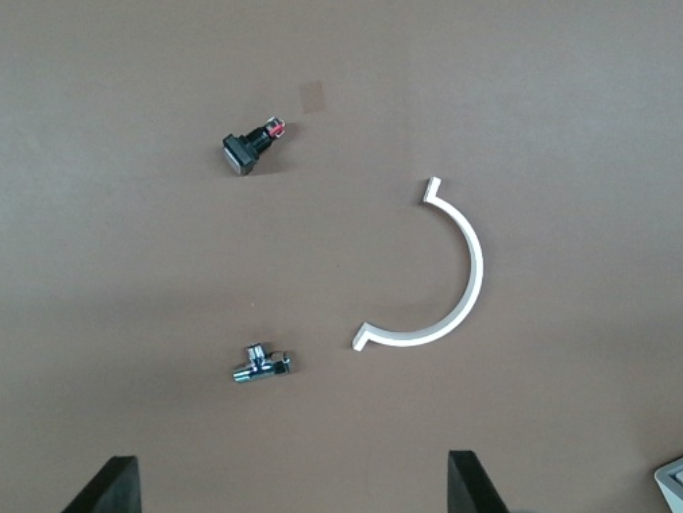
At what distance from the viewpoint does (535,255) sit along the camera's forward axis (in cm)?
54.7

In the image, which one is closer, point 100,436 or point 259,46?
point 259,46

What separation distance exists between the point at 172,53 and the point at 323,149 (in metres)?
0.180

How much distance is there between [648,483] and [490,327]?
0.253 meters

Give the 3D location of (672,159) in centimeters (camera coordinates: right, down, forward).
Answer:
(33.5, -9.8, 53.5)

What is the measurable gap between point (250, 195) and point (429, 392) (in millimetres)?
284

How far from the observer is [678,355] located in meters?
0.557

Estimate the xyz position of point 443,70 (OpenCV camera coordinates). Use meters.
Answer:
(0.101, -0.185, 0.526)

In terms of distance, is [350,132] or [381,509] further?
[381,509]

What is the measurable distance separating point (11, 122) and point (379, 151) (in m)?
0.383

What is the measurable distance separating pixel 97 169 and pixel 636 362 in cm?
60.4

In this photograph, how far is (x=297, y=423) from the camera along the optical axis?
56.9 cm

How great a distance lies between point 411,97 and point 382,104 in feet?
0.095

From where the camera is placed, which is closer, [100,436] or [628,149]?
[628,149]

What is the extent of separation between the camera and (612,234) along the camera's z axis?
544mm

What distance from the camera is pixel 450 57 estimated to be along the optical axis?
0.525 meters

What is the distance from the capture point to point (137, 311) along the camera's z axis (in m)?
0.556

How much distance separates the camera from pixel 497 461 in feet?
1.878

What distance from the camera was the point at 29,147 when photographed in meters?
0.537

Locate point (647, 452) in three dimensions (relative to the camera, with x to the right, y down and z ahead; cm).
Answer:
(33.4, 21.5, 57.0)

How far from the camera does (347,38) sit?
0.523m
